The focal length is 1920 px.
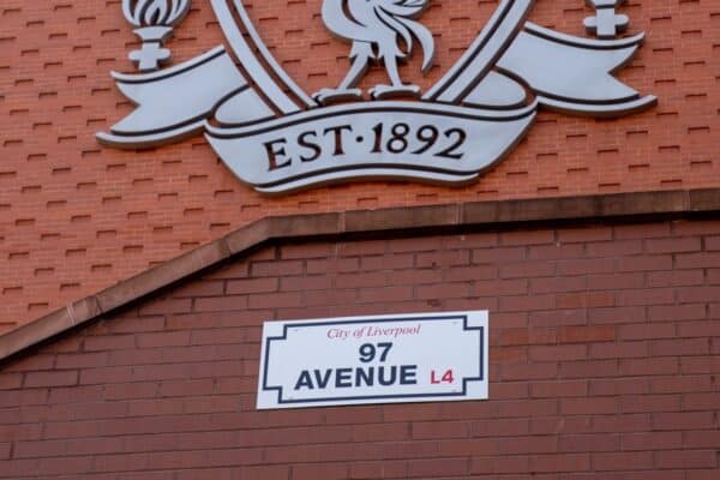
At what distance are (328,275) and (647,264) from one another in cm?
245

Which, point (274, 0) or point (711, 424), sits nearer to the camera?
point (711, 424)

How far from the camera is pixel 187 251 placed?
1530cm

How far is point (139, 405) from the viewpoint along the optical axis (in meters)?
14.5

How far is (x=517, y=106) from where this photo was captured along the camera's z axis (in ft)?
50.3

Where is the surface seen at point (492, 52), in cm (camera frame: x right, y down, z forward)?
(108, -153, 1566)

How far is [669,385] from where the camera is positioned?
1379cm

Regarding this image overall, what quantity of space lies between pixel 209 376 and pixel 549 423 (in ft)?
8.61

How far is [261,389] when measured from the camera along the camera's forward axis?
47.2 ft

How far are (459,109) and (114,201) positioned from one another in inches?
115

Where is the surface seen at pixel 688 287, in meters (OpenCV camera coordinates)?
(2.43, 0.35, 14.21)

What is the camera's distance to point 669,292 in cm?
1422

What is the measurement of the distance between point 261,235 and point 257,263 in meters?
0.22

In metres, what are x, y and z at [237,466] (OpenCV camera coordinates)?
(-0.90, 1.66, 14.09)

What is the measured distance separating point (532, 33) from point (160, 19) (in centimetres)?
323

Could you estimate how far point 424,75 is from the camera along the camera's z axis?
15.8 meters

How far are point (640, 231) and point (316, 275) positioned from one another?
251cm

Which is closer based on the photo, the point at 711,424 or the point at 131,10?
the point at 711,424

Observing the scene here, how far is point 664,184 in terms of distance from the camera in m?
14.9

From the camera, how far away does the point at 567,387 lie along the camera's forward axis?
45.7ft
